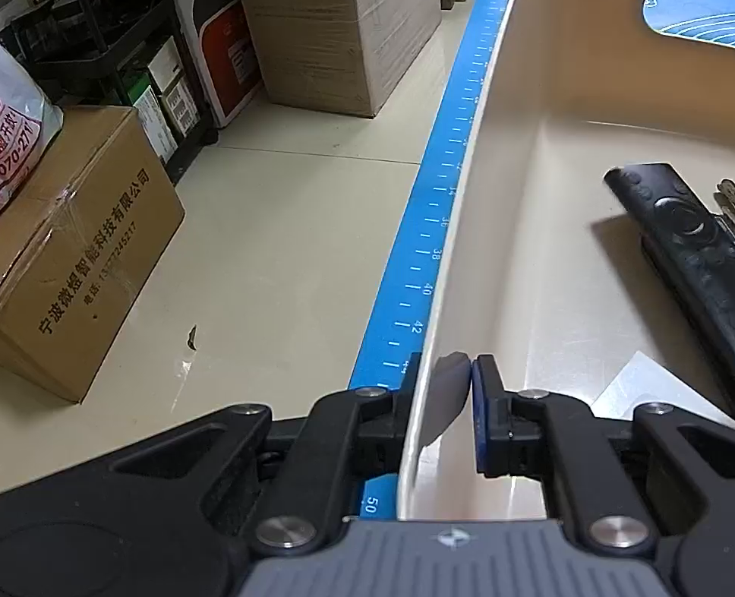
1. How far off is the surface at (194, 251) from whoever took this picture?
35.7 in
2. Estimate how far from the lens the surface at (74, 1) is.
28.8 in
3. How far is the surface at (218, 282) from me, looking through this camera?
34.0 in
